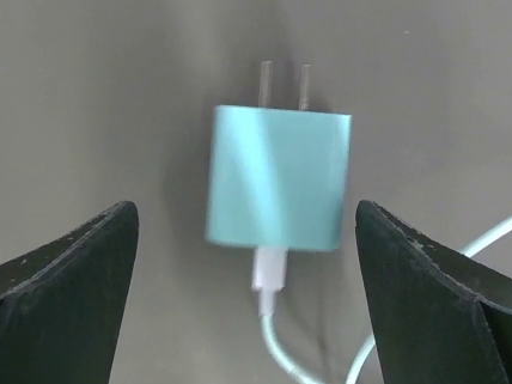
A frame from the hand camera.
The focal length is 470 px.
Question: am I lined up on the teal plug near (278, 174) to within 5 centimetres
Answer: yes

